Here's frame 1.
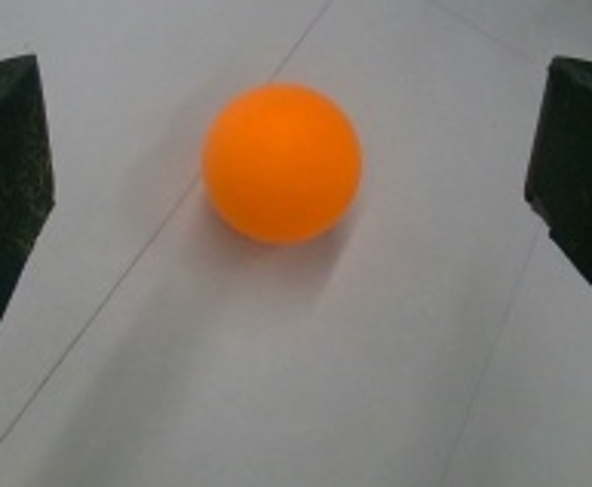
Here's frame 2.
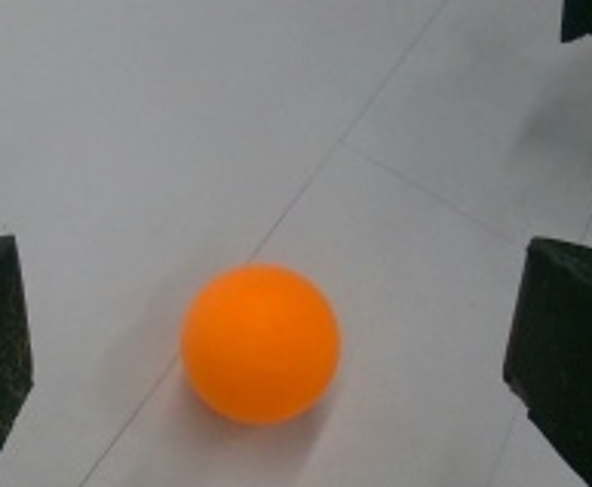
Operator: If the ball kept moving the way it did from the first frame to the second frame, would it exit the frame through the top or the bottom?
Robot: the bottom
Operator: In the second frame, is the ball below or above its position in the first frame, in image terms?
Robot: below
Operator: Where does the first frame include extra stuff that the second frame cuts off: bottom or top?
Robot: bottom
